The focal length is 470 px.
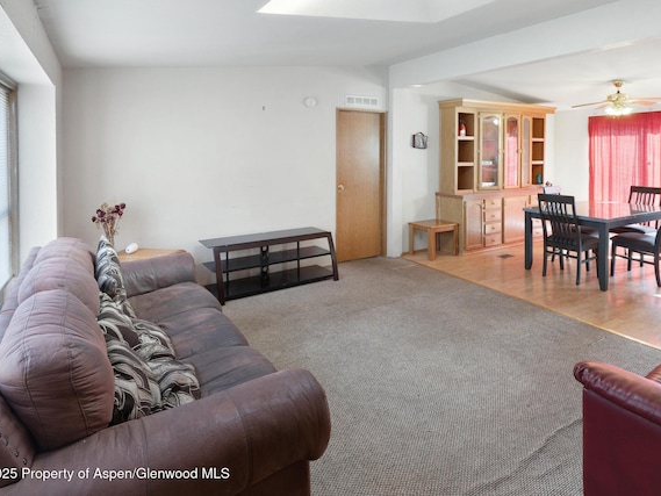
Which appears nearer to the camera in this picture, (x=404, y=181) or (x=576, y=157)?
(x=404, y=181)

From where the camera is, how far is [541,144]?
7138 mm

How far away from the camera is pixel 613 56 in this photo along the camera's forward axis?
4233 mm

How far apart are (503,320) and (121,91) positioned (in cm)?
388

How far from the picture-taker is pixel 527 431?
86.2 inches

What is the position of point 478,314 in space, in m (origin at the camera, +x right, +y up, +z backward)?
(1.24, -0.55, -3.87)

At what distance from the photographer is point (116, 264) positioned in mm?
2648

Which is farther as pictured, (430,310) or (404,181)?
(404,181)

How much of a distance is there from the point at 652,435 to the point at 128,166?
172 inches

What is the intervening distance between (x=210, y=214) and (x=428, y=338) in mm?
2625

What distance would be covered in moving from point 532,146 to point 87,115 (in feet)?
19.7

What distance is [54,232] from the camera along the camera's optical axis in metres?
3.44

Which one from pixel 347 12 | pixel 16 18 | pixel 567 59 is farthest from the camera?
pixel 567 59

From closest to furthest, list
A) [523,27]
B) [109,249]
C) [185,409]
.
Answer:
[185,409] → [109,249] → [523,27]

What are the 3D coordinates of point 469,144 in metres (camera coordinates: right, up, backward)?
(1.91, 1.41, -6.33)

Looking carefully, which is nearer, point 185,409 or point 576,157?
point 185,409

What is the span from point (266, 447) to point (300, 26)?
113 inches

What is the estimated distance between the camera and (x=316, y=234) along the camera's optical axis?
193 inches

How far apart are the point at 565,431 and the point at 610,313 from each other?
2081 mm

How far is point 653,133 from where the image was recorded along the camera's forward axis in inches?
243

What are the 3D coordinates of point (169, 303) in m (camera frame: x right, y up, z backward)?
(-0.97, -0.34, -2.85)

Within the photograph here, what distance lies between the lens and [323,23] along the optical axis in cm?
332

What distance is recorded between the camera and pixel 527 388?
2.60 meters
